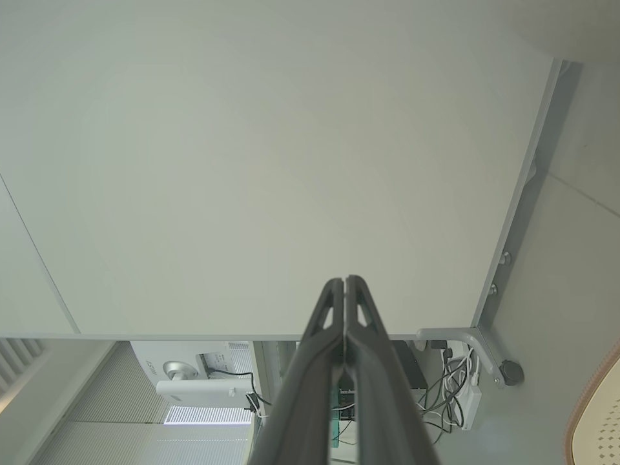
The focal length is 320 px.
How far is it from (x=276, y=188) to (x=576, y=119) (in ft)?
2.07

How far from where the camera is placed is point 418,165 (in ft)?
2.18

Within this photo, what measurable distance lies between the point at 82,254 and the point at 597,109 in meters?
1.12

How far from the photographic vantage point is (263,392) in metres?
1.18

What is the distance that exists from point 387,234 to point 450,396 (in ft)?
2.52

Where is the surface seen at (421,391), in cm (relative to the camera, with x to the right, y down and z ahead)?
(50.6, 72.9, 140.0)

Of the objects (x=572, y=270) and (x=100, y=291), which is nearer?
(x=572, y=270)

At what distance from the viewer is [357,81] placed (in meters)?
0.60

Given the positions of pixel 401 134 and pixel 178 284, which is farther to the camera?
pixel 178 284

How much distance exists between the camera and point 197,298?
0.84 meters

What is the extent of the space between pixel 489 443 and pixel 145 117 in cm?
121.8

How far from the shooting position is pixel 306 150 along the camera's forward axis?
0.66m

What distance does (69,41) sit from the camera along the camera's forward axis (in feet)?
1.85

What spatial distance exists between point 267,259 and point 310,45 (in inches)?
18.56

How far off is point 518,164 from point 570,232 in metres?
0.18

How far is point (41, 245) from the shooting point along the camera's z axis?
29.97 inches

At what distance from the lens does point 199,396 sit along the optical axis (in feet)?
4.06

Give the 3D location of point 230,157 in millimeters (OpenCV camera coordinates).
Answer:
(-164, -155, 673)

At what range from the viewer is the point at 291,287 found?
0.82m

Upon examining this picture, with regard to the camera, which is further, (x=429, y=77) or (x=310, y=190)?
(x=310, y=190)

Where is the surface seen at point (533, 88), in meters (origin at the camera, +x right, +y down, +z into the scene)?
(0.444, -0.288, 0.581)
